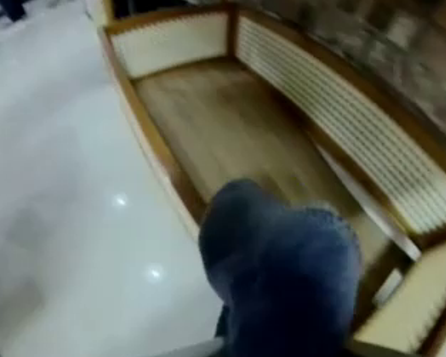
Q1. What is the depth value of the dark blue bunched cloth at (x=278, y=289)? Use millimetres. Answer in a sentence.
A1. The dark blue bunched cloth at (x=278, y=289) has a depth from the camera of 67 mm.

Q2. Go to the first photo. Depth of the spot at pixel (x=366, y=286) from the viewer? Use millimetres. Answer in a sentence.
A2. Looking through the camera, the spot at pixel (x=366, y=286) is about 241 mm away.

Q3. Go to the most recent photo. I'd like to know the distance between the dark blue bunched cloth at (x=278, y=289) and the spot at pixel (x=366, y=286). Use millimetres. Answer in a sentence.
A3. Taking depth into account, the dark blue bunched cloth at (x=278, y=289) and the spot at pixel (x=366, y=286) are 283 mm apart.

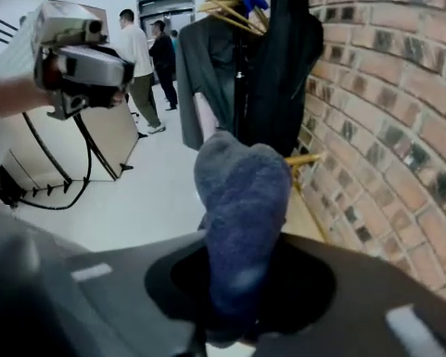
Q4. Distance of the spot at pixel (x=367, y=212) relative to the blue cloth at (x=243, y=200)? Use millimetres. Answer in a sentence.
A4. Measured point to point, the blue cloth at (x=243, y=200) and the spot at pixel (x=367, y=212) are 394 mm apart.

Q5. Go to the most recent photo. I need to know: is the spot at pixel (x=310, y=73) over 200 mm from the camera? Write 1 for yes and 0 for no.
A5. 1

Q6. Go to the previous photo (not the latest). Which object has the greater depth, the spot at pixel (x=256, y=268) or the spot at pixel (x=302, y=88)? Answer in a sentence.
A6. Ranking the spot at pixel (x=256, y=268) and the spot at pixel (x=302, y=88) by depth, the farther comes out as the spot at pixel (x=302, y=88).

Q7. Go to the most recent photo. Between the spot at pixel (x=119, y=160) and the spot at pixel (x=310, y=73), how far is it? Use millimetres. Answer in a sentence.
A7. From the spot at pixel (x=310, y=73) to the spot at pixel (x=119, y=160) it is 1893 mm.

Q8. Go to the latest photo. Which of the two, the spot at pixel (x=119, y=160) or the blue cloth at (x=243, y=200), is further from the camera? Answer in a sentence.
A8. Between the blue cloth at (x=243, y=200) and the spot at pixel (x=119, y=160), the one that lies farther from the camera is the spot at pixel (x=119, y=160).

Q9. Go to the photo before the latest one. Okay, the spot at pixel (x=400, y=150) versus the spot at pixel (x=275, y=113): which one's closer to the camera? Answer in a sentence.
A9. From the camera's viewpoint, the closer of the spot at pixel (x=400, y=150) and the spot at pixel (x=275, y=113) is the spot at pixel (x=400, y=150).

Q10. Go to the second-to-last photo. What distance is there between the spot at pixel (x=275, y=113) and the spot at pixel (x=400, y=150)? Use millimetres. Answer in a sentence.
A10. The spot at pixel (x=275, y=113) and the spot at pixel (x=400, y=150) sit about 253 mm from each other.

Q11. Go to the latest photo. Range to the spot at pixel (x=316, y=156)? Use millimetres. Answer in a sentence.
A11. The estimated depth of the spot at pixel (x=316, y=156) from the camera is 396 mm.

